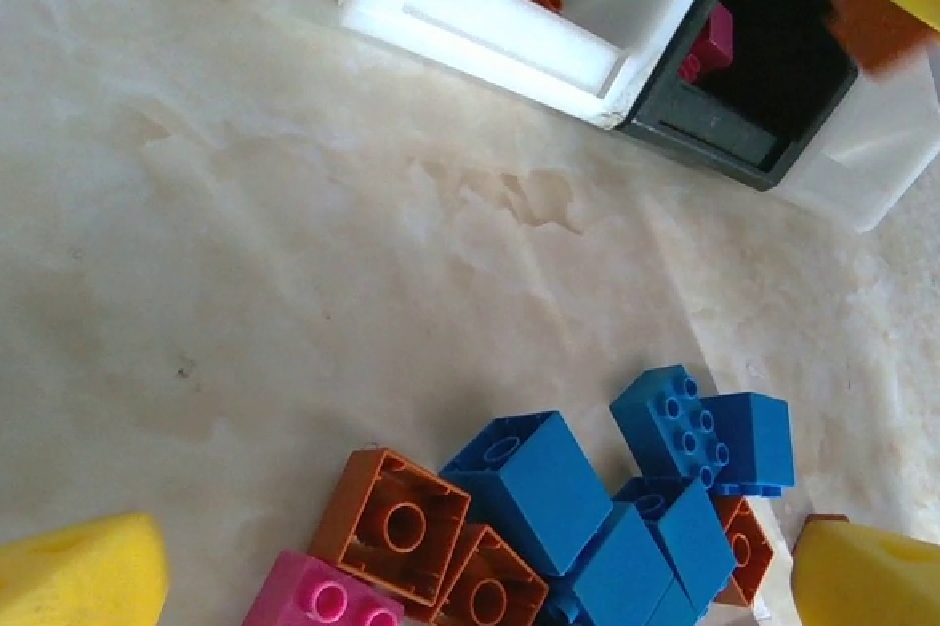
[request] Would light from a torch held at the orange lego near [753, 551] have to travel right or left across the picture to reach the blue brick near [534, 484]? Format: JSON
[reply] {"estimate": "left"}
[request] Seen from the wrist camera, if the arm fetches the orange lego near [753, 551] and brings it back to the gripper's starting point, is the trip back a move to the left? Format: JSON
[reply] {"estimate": "yes"}
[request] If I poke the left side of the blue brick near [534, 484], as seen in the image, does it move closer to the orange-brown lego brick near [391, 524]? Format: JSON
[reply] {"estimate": "no"}
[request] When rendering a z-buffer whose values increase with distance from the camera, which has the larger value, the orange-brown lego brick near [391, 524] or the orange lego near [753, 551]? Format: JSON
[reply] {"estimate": "the orange lego"}
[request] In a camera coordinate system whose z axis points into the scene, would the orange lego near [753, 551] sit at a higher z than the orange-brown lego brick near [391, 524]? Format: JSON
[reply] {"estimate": "yes"}
